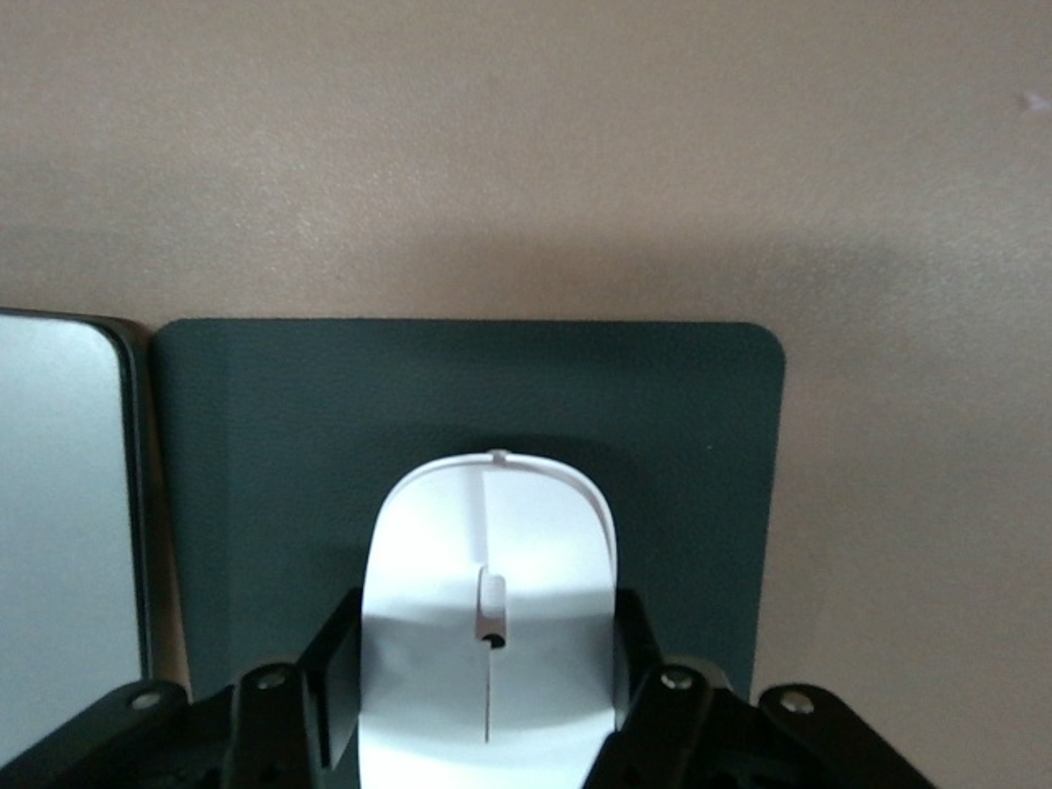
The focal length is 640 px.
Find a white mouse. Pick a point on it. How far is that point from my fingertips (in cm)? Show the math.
Where the fingertips would meet: at (491, 642), depth ≈ 16.4 cm
White mouse: at (490, 574), depth ≈ 14.1 cm
Ahead = object depth − fingertip depth = 14.1 − 16.4 = -2.3 cm
Right of the fingertips ≈ 0.1 cm
Down from the fingertips ≈ -2.4 cm
Total distance = √(ahead² + right² + down²) = √((-2.3)² + 0.1² + (-2.4)²) = 3.3 cm
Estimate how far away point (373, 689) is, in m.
0.142
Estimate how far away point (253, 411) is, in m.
0.162
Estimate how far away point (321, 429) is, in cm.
16.3
